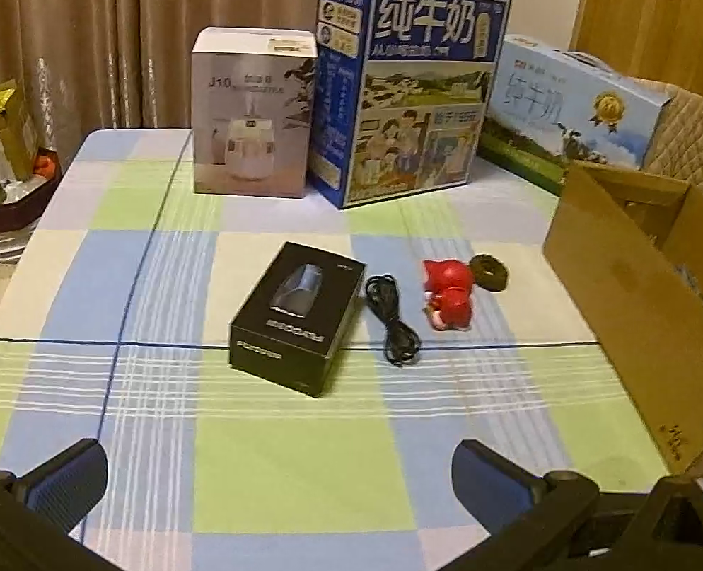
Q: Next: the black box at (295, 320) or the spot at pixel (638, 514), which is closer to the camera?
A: spot at pixel (638, 514)
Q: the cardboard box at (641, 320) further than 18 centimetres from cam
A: Yep.
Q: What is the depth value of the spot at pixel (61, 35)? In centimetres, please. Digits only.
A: 127.8
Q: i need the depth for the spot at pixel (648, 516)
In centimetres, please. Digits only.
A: 7.3
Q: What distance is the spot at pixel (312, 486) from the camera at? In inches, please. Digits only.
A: 13.3
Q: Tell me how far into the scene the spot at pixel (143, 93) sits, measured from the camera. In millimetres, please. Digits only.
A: 1451
